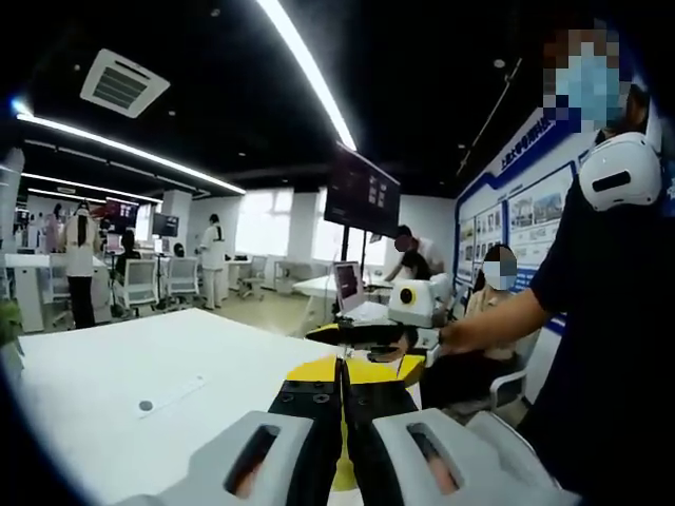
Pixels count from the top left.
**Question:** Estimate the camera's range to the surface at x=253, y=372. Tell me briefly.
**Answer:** About 0.58 m from the camera.

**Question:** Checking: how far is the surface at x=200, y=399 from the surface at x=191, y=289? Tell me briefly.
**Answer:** Roughly 2.89 m in a straight line.

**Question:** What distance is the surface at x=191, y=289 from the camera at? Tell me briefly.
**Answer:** I'd estimate 2.64 m.

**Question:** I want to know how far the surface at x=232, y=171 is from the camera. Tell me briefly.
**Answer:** Roughly 4.44 m from the viewpoint.

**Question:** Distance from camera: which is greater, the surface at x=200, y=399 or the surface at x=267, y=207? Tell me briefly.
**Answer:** the surface at x=267, y=207

